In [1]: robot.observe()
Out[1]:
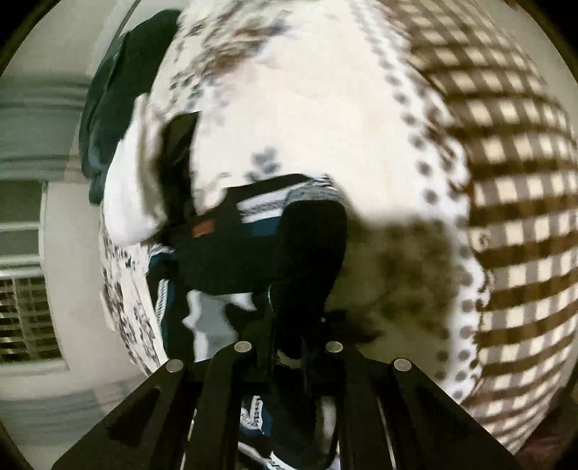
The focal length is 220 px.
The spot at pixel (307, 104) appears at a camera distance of 16.2cm.
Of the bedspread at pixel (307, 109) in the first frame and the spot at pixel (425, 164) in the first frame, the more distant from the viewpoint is the bedspread at pixel (307, 109) in the first frame.
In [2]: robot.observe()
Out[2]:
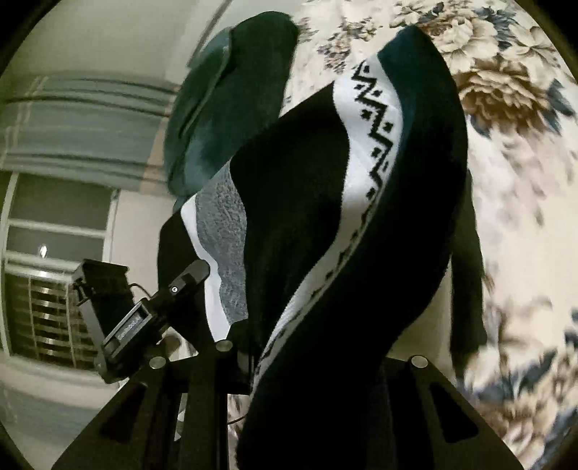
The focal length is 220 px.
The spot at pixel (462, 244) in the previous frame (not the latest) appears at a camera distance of 10.5cm.
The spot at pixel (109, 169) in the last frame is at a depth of 106.5cm.
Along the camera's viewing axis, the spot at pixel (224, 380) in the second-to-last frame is 5.9cm out.
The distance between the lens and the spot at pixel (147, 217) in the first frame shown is 28.3cm.
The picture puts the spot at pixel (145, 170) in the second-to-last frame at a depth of 27.9cm.
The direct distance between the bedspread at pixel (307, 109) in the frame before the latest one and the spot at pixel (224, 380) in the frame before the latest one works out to 19.3cm.
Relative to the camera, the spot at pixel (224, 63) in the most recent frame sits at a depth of 50.4cm.
